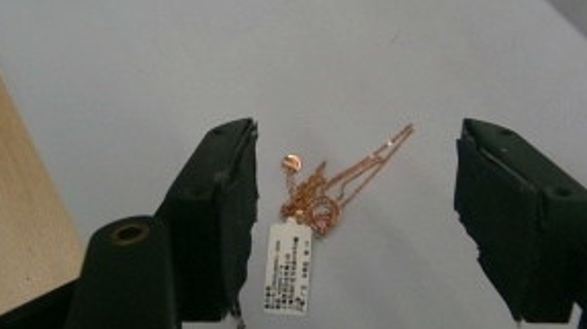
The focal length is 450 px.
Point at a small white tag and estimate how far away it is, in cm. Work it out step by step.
Pixel: (285, 264)
Opposite edges: (285, 312), (292, 217)
Size in pixels = √((292 - 285)² + (312 - 217)²) = 95 px
Actual size ≈ 3.3 cm
Depth = focal length · actual size / size in pixels = 450 · 3.3 / 95 = 15.6 cm
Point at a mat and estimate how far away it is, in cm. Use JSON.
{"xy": [297, 7], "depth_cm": 19.1}
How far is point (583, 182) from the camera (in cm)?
16.4
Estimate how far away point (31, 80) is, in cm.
18.2
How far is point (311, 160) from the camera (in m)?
0.17
